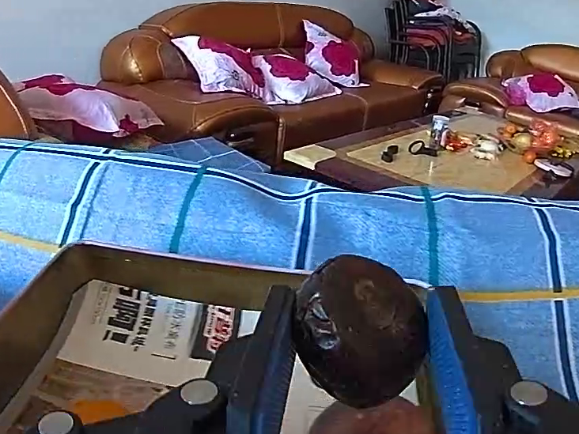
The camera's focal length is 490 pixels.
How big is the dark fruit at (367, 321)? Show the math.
Real span: about 3.2 cm
Edges: (310, 375), (407, 285)
Span in pixels = sqrt((407 - 310)^2 + (375 - 285)^2) = 132 px
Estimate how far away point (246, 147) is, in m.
2.003
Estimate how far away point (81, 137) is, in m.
1.249
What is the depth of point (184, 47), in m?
2.224
